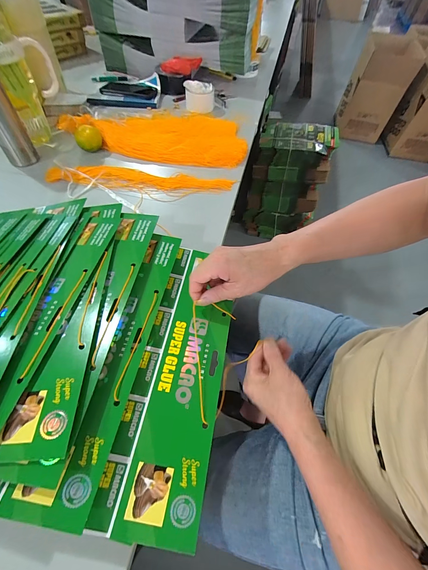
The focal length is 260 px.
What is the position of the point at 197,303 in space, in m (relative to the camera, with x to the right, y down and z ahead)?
(-0.022, 0.026, 0.351)

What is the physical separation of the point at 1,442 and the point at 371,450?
14.73 inches

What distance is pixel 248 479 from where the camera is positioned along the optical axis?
0.365 metres

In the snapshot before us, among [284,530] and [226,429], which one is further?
[226,429]

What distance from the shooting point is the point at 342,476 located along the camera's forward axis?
0.823 ft

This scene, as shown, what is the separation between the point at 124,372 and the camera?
0.292 metres

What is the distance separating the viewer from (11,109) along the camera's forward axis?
0.530 meters

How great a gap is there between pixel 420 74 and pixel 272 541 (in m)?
2.557

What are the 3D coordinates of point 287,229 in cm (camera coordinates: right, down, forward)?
(40.8, -30.6, 144.0)

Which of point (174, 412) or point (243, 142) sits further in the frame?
point (243, 142)

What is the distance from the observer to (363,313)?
1.358m

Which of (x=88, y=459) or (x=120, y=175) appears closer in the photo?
(x=88, y=459)

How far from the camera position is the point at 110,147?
63.2 cm

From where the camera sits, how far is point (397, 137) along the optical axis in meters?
1.922

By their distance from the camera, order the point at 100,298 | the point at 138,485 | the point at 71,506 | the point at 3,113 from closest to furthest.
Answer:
the point at 71,506 → the point at 138,485 → the point at 100,298 → the point at 3,113

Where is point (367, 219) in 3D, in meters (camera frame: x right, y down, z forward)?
(0.195, -0.082, 0.332)

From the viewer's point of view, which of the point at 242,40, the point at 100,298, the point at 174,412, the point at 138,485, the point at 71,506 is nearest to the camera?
the point at 71,506

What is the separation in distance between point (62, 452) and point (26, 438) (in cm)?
4.0

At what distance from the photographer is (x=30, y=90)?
22.97 inches

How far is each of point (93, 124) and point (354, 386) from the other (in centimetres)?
76.5

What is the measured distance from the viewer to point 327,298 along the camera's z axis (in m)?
1.387

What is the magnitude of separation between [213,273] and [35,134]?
0.635m

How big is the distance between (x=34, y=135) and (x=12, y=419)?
0.672 m
